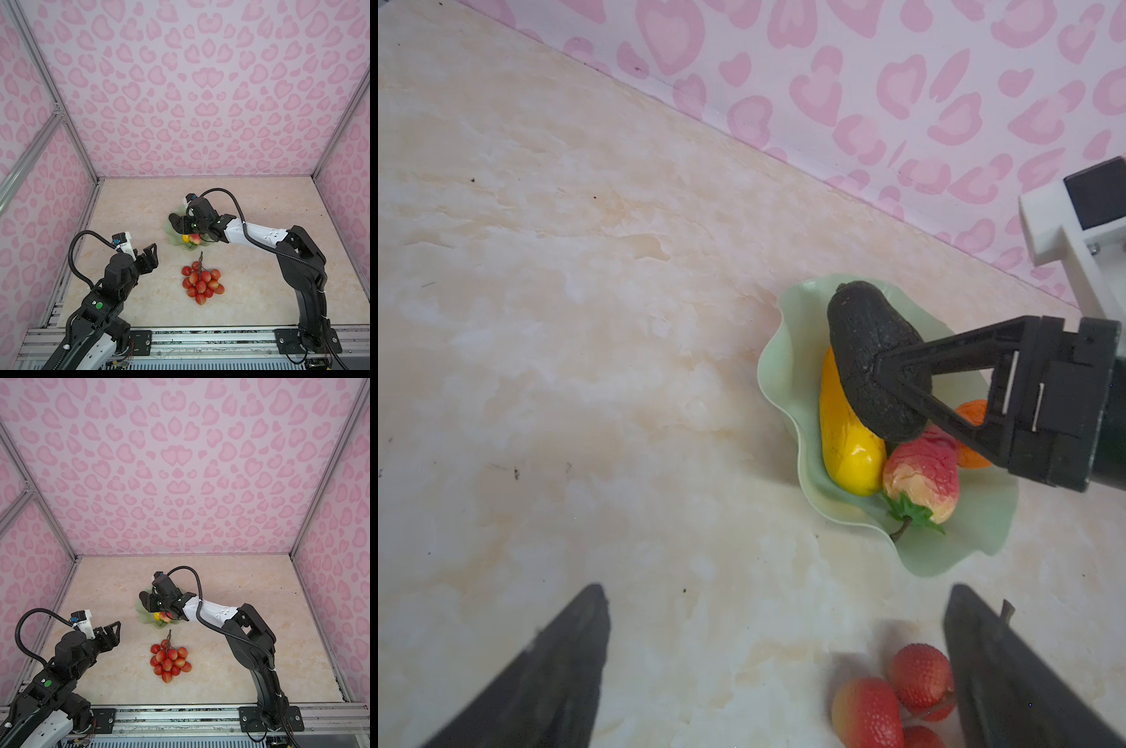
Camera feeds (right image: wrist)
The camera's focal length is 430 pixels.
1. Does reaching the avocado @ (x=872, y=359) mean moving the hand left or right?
The avocado @ (x=872, y=359)? right.
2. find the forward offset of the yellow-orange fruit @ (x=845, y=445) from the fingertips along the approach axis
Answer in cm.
18.8 cm from the fingertips.
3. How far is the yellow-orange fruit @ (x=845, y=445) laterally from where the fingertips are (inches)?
For the yellow-orange fruit @ (x=845, y=445): 2.1 in to the right.
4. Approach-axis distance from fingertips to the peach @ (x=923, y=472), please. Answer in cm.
16.1 cm or so.
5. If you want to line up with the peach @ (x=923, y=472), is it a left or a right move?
It's right for the peach @ (x=923, y=472).
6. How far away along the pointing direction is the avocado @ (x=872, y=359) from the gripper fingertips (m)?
0.170 m more.
